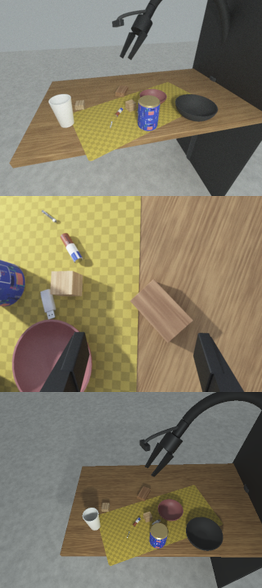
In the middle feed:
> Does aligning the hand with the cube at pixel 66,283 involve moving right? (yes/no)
no
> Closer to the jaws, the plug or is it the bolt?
plug
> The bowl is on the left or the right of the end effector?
left
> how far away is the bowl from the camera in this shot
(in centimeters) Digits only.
32.7
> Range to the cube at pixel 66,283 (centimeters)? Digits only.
29.8
